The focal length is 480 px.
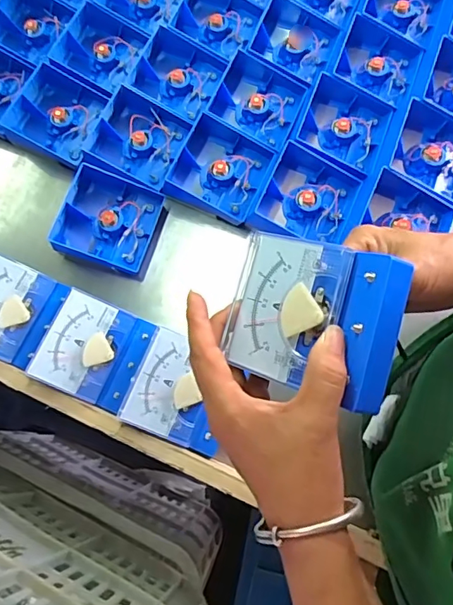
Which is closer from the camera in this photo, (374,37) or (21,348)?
(21,348)

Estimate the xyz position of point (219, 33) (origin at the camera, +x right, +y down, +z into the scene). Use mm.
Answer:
(-8, -327, 545)

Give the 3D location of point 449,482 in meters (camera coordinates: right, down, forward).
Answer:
(0.135, 0.107, 0.299)

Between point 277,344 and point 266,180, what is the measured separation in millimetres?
264

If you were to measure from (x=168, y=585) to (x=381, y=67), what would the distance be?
623 mm

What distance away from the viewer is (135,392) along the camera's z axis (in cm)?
44.1

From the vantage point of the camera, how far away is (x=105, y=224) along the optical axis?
0.493 metres

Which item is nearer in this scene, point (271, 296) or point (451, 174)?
point (271, 296)

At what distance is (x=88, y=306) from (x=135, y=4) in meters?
0.386

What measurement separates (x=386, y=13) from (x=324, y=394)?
502 millimetres

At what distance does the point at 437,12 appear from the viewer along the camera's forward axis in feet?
1.775

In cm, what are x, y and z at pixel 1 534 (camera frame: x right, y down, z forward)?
(-21.9, 22.4, 50.0)

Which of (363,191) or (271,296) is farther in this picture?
(363,191)

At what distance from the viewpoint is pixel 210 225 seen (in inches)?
21.38

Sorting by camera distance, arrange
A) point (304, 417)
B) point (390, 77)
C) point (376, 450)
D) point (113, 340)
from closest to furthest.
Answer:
point (304, 417), point (376, 450), point (113, 340), point (390, 77)

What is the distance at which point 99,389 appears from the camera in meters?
0.463

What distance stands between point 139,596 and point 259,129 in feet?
1.608

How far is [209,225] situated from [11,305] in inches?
8.75

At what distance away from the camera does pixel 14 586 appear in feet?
1.370

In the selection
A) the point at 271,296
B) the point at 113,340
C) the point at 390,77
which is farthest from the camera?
the point at 390,77

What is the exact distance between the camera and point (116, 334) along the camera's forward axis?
47.3cm

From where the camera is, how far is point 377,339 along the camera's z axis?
0.888ft

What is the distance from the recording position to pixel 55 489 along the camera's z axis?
24.65 inches
